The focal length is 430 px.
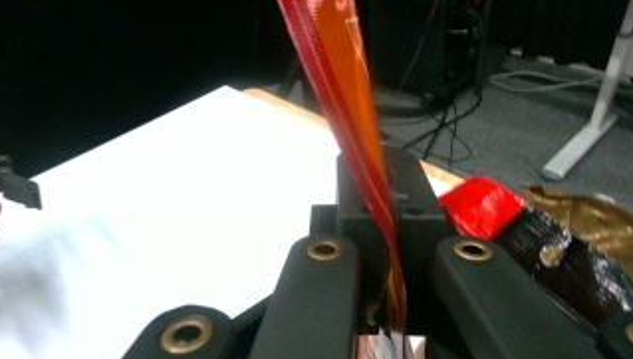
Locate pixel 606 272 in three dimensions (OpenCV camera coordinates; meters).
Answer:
(0.122, 0.039, 0.179)

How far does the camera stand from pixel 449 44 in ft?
5.435

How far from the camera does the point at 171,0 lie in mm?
1314

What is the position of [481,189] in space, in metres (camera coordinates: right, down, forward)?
(0.089, 0.005, 0.229)

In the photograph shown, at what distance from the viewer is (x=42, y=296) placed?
1.531 feet

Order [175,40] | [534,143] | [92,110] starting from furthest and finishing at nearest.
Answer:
[534,143] > [175,40] > [92,110]

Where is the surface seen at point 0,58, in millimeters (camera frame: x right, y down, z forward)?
(-760, -292, 1043)

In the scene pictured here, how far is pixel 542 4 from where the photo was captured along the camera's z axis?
6.259 feet

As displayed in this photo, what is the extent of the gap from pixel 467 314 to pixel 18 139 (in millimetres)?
1342

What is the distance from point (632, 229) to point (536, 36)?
6.947ft

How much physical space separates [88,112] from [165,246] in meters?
0.919

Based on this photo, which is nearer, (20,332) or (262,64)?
(20,332)

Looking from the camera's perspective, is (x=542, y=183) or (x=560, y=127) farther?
(x=560, y=127)

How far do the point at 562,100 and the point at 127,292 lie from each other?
187.5 centimetres

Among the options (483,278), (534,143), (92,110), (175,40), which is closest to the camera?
(483,278)

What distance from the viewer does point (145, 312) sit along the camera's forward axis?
438mm

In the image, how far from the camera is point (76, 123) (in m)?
1.225

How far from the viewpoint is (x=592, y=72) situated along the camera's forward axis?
1.919 meters

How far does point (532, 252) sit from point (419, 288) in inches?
5.34

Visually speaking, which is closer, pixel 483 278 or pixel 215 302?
pixel 483 278

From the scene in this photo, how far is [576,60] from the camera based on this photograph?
194.2cm

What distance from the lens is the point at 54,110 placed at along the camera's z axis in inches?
46.17

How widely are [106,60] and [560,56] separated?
1928 millimetres
